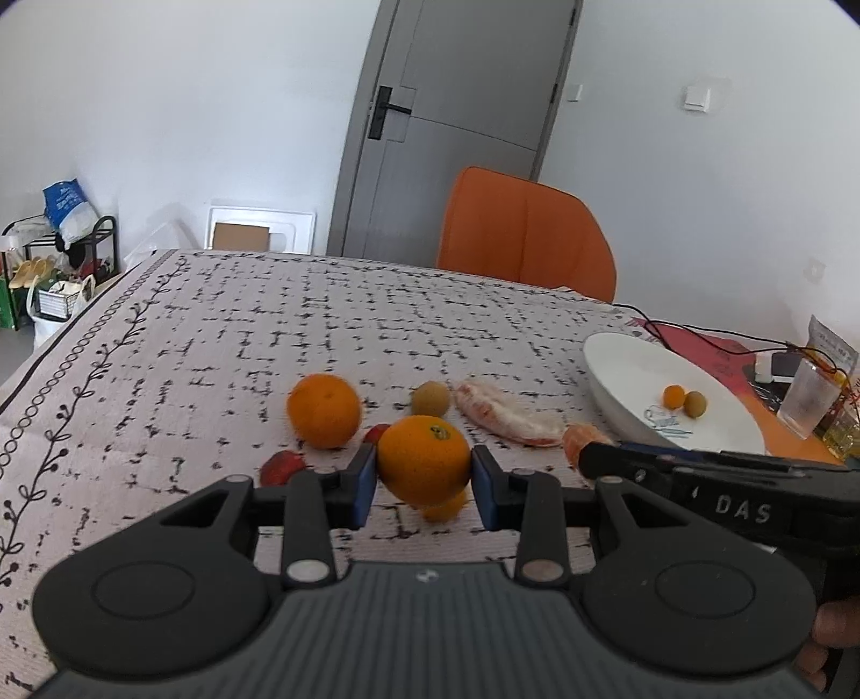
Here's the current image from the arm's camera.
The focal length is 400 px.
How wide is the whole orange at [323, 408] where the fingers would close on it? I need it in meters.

Roughly 0.041 m.

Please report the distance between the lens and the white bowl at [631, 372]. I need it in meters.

Roughly 0.371 m.

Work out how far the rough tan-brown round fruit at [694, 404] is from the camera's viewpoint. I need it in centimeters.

Roughly 33.2 cm.

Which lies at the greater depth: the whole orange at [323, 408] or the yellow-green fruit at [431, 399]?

The yellow-green fruit.

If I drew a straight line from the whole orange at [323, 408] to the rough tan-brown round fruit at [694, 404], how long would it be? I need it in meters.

Roughly 0.345 m.

